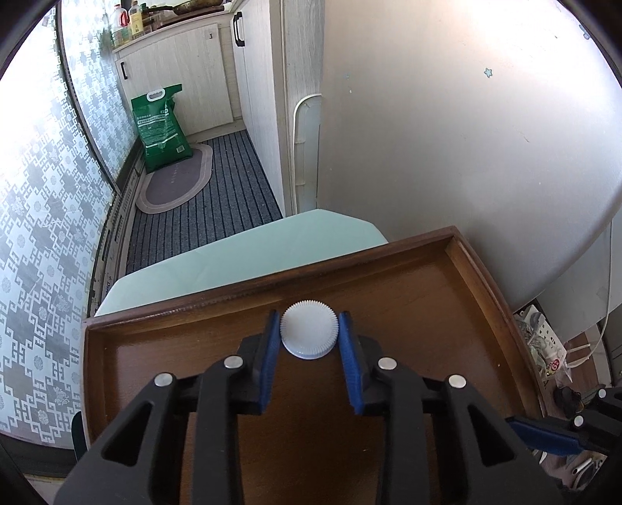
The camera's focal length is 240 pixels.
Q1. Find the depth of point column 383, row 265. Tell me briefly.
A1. 14.4 cm from the camera.

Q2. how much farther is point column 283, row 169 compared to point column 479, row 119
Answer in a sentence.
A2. Depth difference is 38.2 cm.

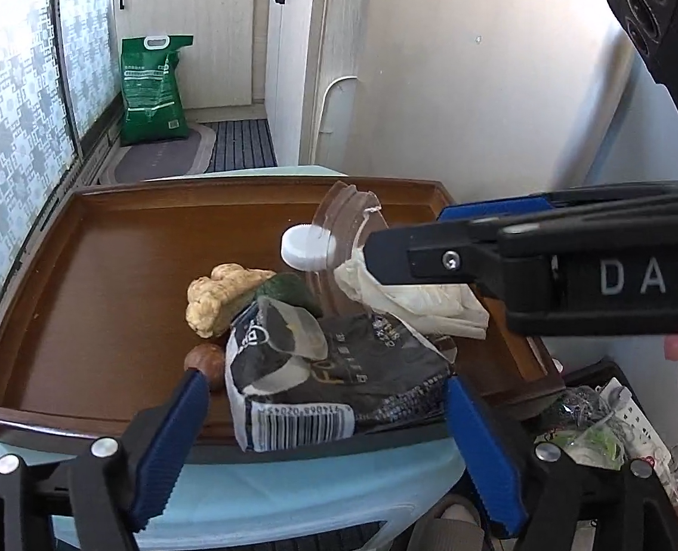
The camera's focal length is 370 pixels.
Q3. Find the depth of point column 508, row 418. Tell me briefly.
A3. 8.6 cm from the camera.

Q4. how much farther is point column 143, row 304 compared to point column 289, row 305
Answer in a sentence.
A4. Depth difference is 3.2 cm.

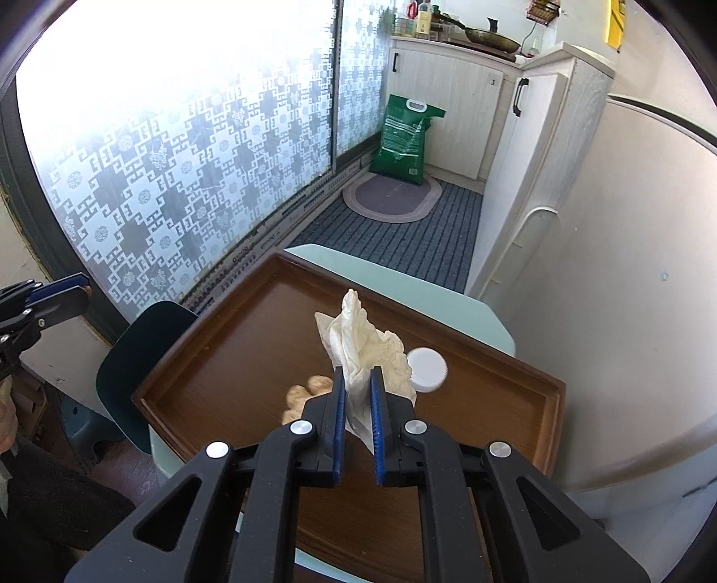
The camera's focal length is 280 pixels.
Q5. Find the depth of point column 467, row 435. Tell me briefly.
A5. 15.9 cm from the camera.

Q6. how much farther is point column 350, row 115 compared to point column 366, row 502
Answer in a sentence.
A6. Depth difference is 85.9 cm.

